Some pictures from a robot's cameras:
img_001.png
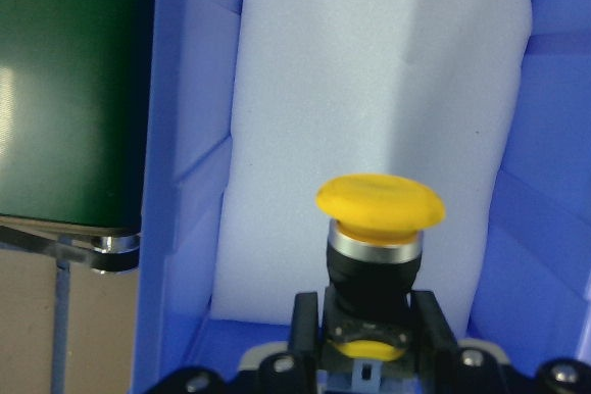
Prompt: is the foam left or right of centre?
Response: Right.

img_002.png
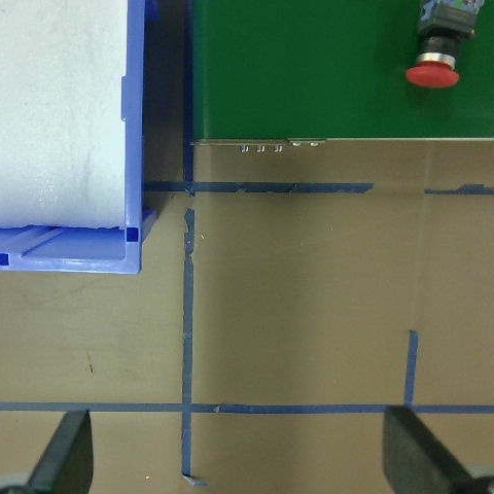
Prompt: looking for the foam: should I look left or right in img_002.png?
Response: Left.

